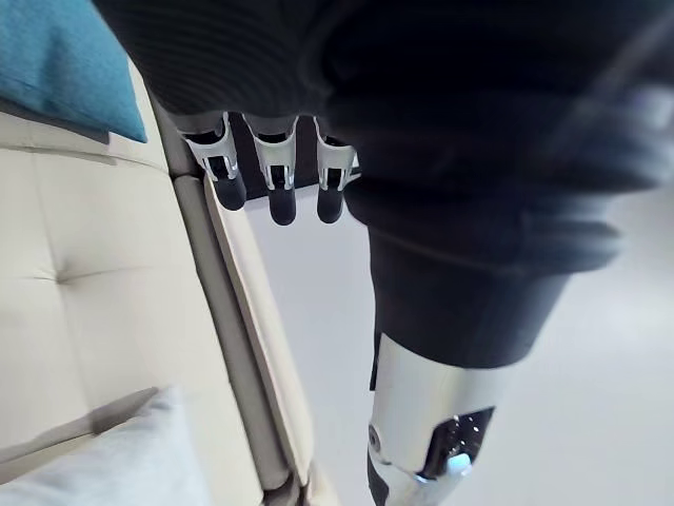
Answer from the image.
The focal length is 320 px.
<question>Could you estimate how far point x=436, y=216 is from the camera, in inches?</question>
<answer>2.4 in</answer>
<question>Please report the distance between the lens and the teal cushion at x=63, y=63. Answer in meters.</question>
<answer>0.446 m</answer>
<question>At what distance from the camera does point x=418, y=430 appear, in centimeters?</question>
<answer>9.1 cm</answer>
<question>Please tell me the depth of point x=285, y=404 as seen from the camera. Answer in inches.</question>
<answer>24.7 in</answer>
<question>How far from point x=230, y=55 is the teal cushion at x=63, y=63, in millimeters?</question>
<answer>581 mm</answer>
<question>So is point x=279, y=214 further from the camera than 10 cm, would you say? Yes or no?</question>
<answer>yes</answer>
